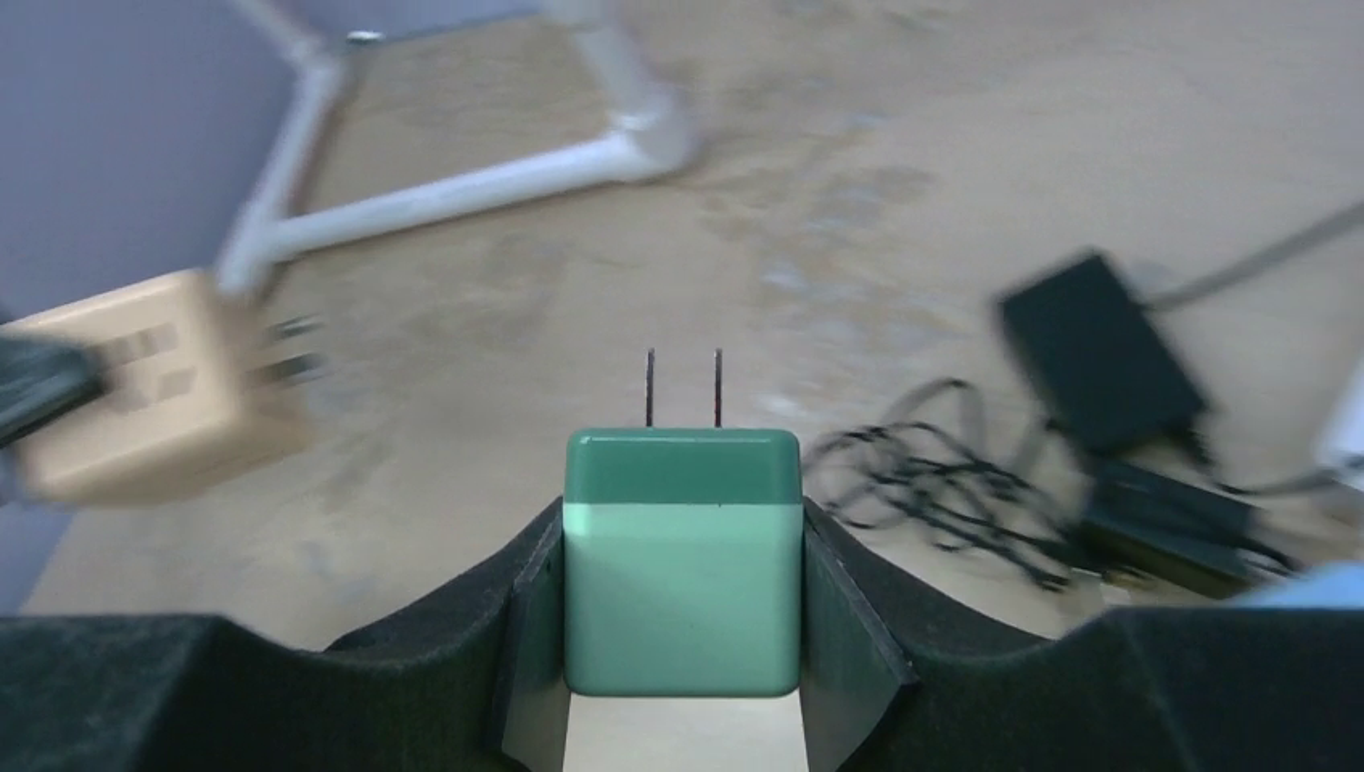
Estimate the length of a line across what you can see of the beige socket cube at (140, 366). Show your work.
Real span ≈ 6.5 cm
Edges: (117, 289), (180, 499)
Apparent span = √((180 − 117)² + (499 − 289)²) = 219 px
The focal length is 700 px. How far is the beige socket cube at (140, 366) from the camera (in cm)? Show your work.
Depth = focal length × real span / apparent span = 700 × 6.5 / 219 = 20.8 cm
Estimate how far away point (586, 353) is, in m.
0.393
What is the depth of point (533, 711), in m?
0.097
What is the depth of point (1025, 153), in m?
0.333
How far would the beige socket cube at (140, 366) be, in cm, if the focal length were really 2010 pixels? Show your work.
Depth = focal length × real span / apparent span = 2010 × 6.5 / 219 = 59.7 cm
